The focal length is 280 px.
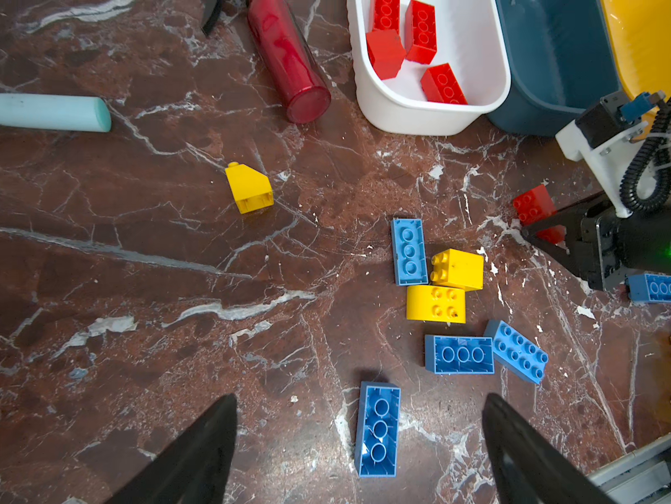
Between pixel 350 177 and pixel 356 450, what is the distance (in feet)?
0.79

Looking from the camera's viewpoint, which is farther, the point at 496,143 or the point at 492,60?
the point at 496,143

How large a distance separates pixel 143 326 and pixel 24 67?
0.24m

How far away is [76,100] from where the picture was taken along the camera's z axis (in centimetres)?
24.7

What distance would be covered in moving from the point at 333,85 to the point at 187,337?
279 mm

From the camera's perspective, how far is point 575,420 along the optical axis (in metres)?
0.29

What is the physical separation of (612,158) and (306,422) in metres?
0.33

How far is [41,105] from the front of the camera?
0.789 ft

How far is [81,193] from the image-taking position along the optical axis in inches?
10.10

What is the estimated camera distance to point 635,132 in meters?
0.21

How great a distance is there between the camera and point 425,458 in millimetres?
258

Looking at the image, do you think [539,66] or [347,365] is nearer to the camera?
[347,365]

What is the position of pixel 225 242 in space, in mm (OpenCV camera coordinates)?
(-99, -8, 268)

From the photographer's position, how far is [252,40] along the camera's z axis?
31.2cm

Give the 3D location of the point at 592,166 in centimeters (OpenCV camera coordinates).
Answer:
(22.1, -6.9, 22.3)

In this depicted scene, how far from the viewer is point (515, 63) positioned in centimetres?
37.3

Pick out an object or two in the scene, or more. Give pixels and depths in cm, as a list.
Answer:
- blue brick [377, 429]: 24.2 cm

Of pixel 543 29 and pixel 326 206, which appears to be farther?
pixel 543 29
